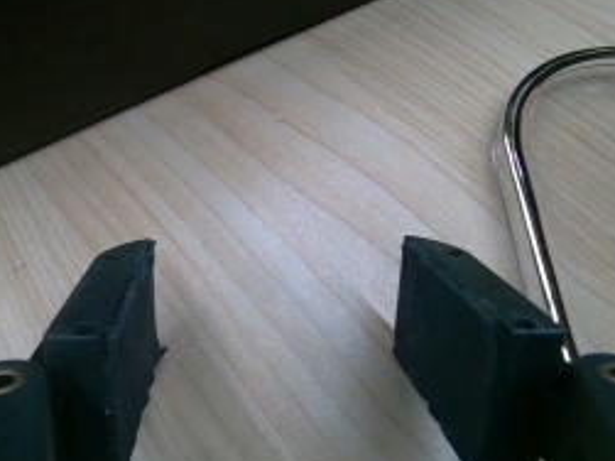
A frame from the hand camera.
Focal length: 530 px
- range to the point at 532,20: 6.8 inches.
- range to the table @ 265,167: 5.2 inches.
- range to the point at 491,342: 2.7 inches.
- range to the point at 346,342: 4.3 inches.
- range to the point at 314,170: 5.2 inches.
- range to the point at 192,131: 5.4 inches.
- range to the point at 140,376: 3.0 inches.
